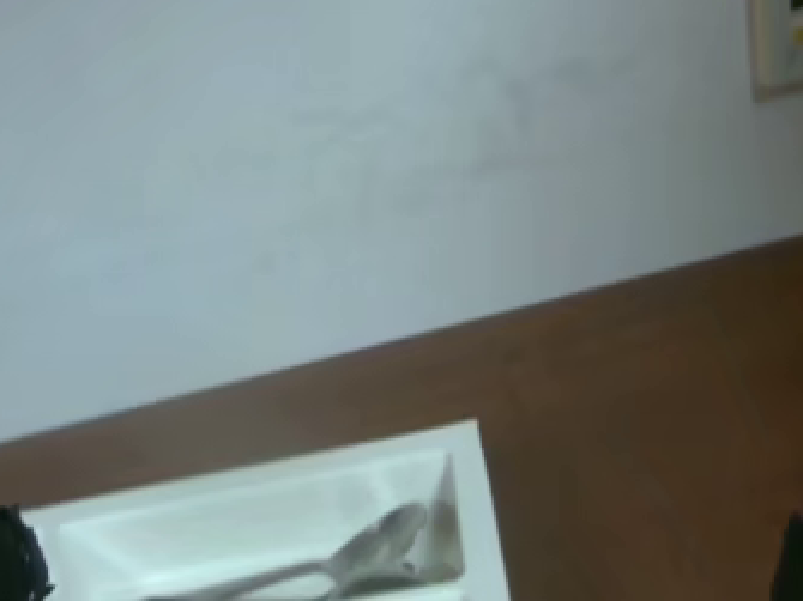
Q: how far are the fingertips from the spoon at <375, 549> (centimeters)?
35.6 cm
